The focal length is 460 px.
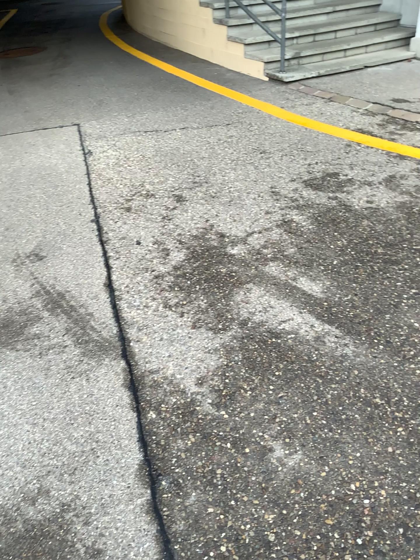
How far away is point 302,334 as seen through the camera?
1.95 m

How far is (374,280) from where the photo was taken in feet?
7.21

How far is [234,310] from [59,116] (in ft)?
10.4

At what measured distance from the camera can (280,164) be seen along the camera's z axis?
329 centimetres

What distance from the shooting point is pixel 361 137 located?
359 centimetres

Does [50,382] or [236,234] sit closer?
[50,382]

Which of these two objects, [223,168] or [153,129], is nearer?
[223,168]

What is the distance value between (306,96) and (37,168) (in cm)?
263

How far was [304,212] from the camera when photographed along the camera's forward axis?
275 cm

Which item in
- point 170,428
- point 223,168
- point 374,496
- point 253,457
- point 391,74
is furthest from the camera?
point 391,74

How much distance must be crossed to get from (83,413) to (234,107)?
11.2ft

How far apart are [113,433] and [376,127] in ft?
10.6

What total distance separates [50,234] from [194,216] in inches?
33.7

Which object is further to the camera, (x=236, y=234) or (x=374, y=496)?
(x=236, y=234)

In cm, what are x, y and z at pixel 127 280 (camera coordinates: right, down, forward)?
(-41, 3, 232)

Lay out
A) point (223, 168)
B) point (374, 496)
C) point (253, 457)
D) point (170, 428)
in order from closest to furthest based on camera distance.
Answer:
point (374, 496) → point (253, 457) → point (170, 428) → point (223, 168)

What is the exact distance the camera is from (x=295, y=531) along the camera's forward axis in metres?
1.34

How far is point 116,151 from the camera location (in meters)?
3.63

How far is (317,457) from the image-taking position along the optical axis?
1510 mm

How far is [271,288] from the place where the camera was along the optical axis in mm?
2205

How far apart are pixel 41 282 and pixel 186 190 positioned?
1151mm

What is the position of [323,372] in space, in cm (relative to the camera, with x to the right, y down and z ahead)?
(44, 38, 179)

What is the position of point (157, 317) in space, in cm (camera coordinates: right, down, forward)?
(-23, 20, 209)
